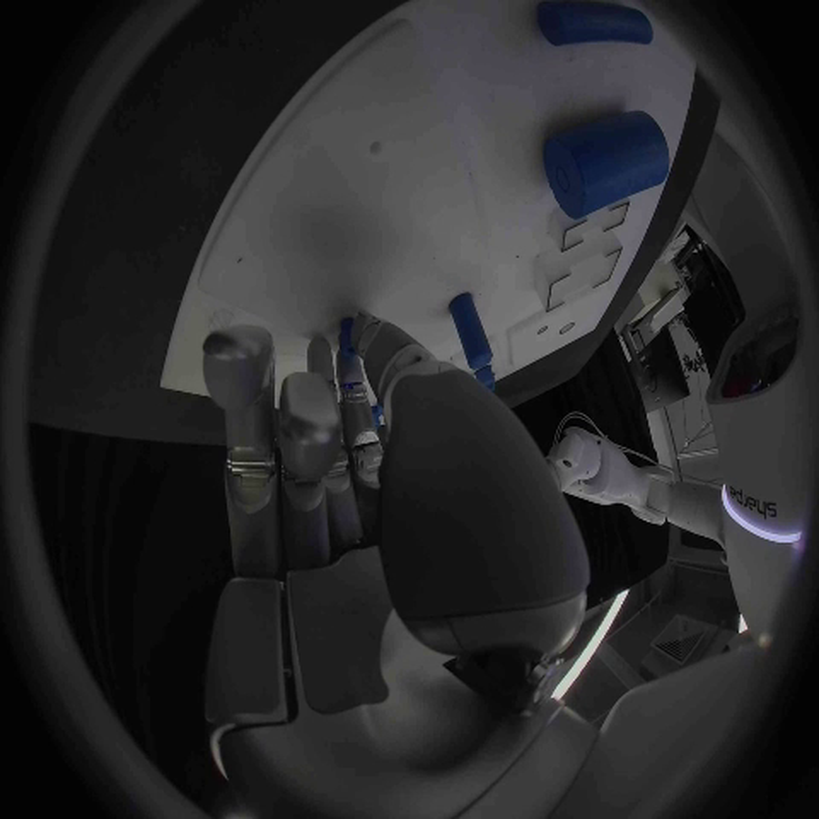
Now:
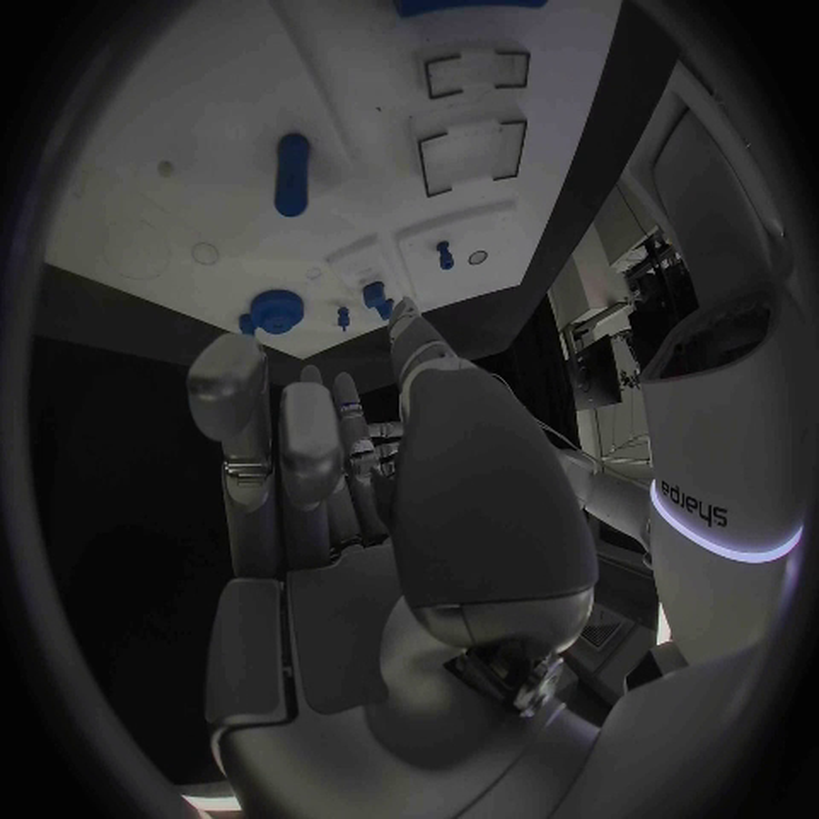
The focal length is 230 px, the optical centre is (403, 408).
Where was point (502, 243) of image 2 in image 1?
[585, 310]
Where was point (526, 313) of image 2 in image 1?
[596, 344]
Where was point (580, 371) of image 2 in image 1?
[645, 370]
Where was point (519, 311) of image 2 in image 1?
[590, 345]
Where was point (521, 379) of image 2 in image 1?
[588, 395]
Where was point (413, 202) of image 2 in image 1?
[526, 306]
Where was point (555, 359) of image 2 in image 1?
[619, 366]
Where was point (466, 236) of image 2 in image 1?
[560, 316]
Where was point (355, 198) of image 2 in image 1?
[486, 315]
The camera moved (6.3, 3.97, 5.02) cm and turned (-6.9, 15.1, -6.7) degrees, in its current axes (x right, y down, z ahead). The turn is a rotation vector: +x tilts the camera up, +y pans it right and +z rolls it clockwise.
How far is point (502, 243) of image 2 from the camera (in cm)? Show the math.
In image 1: (585, 310)
Lens distortion: too large to triangulate
Depth by eye ≈ 20.8 cm
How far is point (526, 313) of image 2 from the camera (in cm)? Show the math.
In image 1: (596, 344)
Lens distortion: too large to triangulate
Depth by eye ≈ 43.1 cm
